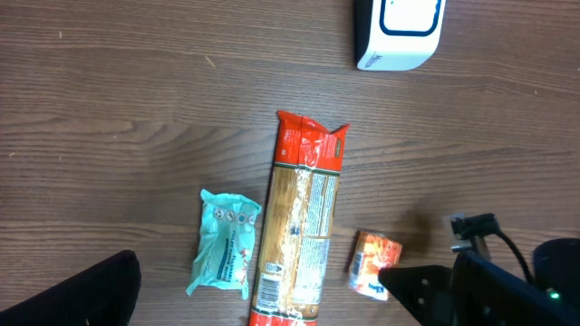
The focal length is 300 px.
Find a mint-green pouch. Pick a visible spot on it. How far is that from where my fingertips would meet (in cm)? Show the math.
Where the fingertips would meet: at (288, 268), depth ≈ 9.5 cm
Mint-green pouch: at (230, 212), depth ≈ 35.5 cm
Ahead = object depth - fingertip depth = 35.5 - 9.5 = 26.0 cm
Right of the fingertips ≈ -7.3 cm
Down from the fingertips ≈ 2.4 cm
Straight-line distance = sqrt(ahead^2 + right^2 + down^2) = sqrt(26.0^2 + (-7.3)^2 + 2.4^2) = 27.1 cm
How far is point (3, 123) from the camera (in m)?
0.336
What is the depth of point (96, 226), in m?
0.351
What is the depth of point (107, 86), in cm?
35.2
